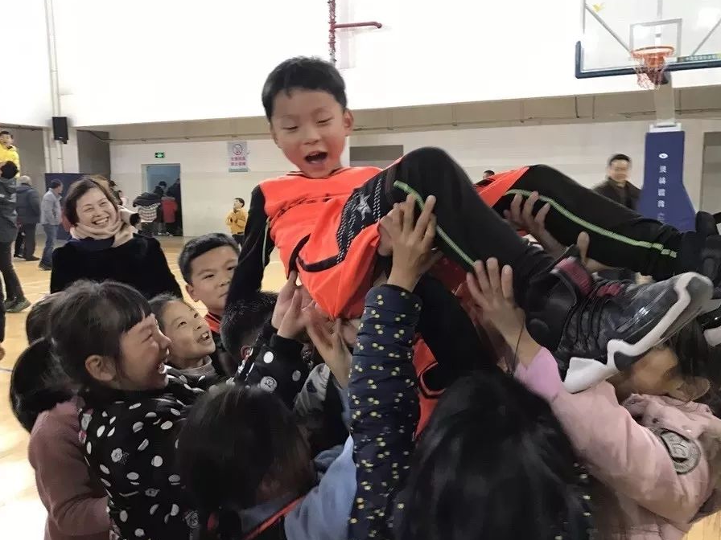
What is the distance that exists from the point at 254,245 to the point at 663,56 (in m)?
6.95

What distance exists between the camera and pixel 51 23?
1259 centimetres

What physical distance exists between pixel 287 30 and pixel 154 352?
1005cm

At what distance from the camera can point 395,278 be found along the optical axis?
963mm

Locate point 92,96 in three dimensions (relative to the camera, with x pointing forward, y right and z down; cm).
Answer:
(1257, -508, -328)

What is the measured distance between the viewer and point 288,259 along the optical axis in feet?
4.38

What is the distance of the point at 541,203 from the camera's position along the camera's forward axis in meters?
1.19

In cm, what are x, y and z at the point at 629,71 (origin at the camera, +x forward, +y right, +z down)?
(743, 300, -221)

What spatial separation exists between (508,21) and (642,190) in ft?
11.4

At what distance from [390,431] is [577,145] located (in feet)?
33.1

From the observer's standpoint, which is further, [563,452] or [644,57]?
[644,57]

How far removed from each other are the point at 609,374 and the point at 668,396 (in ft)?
1.02

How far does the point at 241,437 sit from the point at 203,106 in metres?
11.2

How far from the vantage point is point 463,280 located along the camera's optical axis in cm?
113

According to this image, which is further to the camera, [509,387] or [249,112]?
[249,112]

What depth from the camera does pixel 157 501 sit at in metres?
1.29

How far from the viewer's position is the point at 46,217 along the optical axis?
994 cm

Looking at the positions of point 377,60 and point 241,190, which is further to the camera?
point 241,190

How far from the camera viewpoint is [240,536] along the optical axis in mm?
1006

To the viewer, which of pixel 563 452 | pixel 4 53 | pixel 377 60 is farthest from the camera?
pixel 4 53

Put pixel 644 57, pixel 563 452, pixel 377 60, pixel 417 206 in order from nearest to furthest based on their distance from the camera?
pixel 563 452
pixel 417 206
pixel 644 57
pixel 377 60

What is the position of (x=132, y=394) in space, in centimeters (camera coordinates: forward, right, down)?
(134, -47, 25)

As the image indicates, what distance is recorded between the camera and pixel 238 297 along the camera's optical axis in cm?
158
